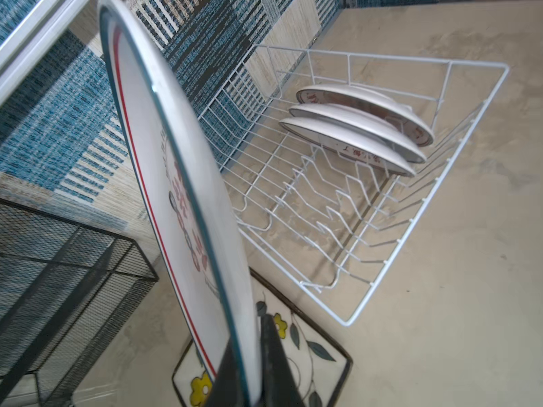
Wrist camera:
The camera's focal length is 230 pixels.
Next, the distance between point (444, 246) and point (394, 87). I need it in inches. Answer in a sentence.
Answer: As the crow flies, point (444, 246) to point (394, 87) is 11.6 inches.
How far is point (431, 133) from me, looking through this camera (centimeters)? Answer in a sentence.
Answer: The distance from the camera to point (431, 133) is 27.9 centimeters.
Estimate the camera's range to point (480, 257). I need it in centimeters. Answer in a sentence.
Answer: Measured from the camera, point (480, 257) is 31.2 centimeters away.
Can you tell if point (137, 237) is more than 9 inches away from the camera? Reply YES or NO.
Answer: YES.
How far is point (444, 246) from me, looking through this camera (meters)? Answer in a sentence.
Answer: The z-distance from the camera to point (444, 246) is 0.331 meters.
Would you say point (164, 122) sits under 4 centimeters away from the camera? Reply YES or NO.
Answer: NO.
